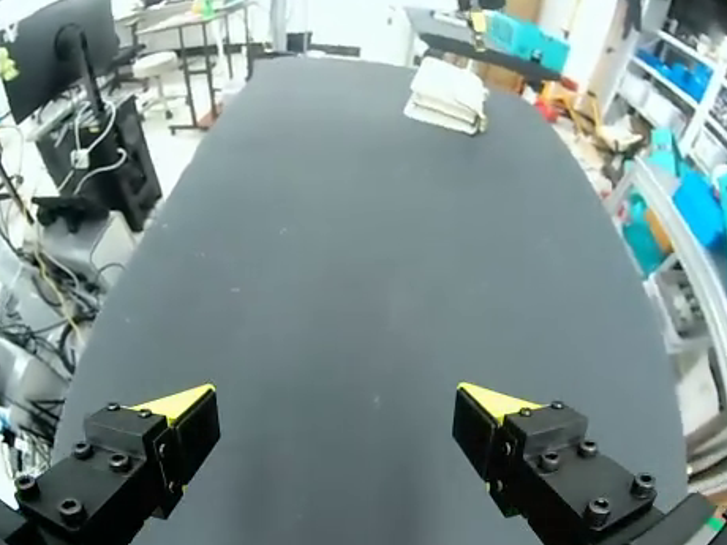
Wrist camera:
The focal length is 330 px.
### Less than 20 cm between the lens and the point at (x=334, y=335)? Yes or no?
no

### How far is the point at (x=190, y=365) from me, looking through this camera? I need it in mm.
Close to 247 mm.

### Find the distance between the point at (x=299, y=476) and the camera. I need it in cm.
Roughly 21.1 cm.

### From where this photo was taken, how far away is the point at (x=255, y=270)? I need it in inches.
12.4 in.

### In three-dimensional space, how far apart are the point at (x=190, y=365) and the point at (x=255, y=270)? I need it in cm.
The distance is about 11.2 cm.

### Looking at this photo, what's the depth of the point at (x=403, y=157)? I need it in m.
It's 0.466 m away.

